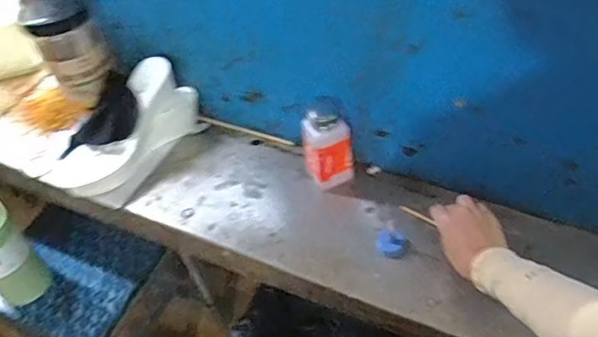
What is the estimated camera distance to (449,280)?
0.619 metres

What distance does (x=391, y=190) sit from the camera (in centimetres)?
73.4

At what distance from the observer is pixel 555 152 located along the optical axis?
590mm

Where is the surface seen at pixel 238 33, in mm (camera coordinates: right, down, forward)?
(-79, -179, 670)

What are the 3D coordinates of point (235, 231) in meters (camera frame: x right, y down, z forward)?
(-0.087, 0.087, 0.711)

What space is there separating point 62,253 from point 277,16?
2.307ft

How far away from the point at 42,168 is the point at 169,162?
20.3 cm

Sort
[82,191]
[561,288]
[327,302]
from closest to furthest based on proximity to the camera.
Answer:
[561,288]
[327,302]
[82,191]

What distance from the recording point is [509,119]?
582 mm

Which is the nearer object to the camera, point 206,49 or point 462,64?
point 462,64

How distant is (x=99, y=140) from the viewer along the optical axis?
0.760 meters

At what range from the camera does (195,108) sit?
2.688ft

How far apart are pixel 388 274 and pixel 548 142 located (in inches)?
9.90

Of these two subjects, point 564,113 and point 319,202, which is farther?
point 319,202

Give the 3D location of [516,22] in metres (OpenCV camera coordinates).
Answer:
(0.220, -0.148, 0.493)

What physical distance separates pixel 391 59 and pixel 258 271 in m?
0.335

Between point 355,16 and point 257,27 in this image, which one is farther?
point 257,27

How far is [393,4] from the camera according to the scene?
0.544m

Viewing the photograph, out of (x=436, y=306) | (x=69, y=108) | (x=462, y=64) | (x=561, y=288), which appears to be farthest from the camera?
(x=69, y=108)

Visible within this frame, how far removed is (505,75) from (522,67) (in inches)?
0.78

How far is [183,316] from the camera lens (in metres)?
1.483

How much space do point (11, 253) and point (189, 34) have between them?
0.508 meters

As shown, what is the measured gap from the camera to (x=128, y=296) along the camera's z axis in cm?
97.8
